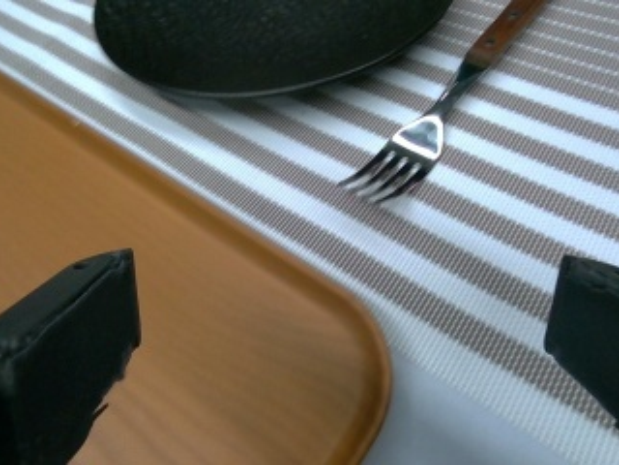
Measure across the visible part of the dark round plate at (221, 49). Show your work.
Actual span: about 15.7 cm
Opposite edges: (103, 48), (405, 48)
Span in the image = 405 - 103 = 302 px
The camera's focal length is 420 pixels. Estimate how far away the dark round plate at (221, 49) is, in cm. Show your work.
Depth = focal length * actual span / span in the image = 420 * 15.7 / 302 = 21.8 cm
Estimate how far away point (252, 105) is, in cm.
21.9
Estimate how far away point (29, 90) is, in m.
0.228
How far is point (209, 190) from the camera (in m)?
0.194
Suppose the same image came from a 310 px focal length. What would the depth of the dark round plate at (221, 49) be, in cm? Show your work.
Depth = focal length * actual span / span in the image = 310 * 15.7 / 302 = 16.1 cm
